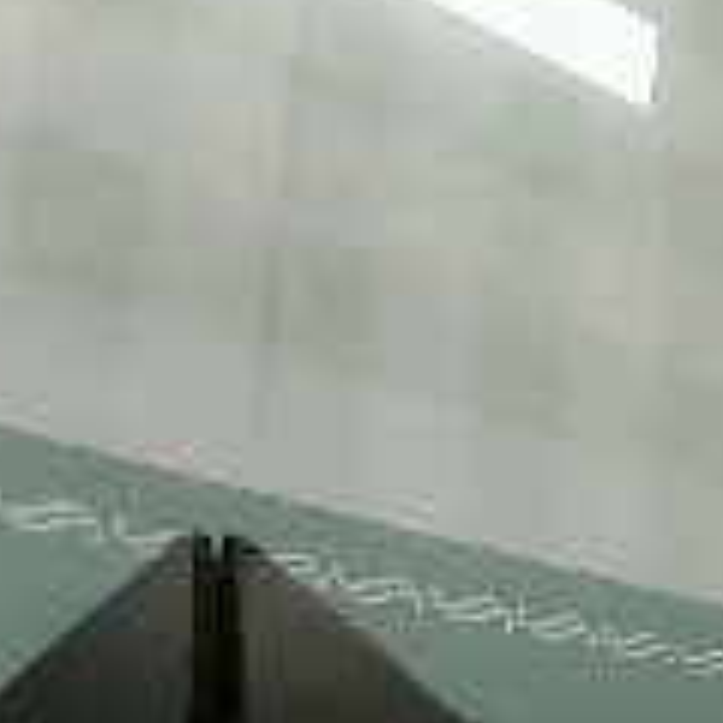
<question>In this picture, how far from the camera is pixel (45,599), in centimetres? Leave out the unit.</question>
<answer>35.0</answer>
<question>What's the distance to pixel (418,147) from the camera position, in centimetres? Leave out the unit.</question>
<answer>45.1</answer>
<question>Tell me the distance from the camera to pixel (292,280). Measure in centimetres. Leave out the unit.</question>
<answer>41.2</answer>
<question>Give the depth of pixel (388,629) relative to the camera. Measure in centimetres. Leave out the unit.</question>
<answer>41.1</answer>
<question>Under 20cm from the camera, pixel (485,171)? Write 1 for yes and 0 for no.</question>
<answer>0</answer>
<question>Give the depth of pixel (677,286) relative to the camera. Measure in centimetres. Leave out the unit.</question>
<answer>51.1</answer>
<question>How far off is pixel (448,81) from whoever took this picture, in centimetres? Leave out the unit.</question>
<answer>46.3</answer>
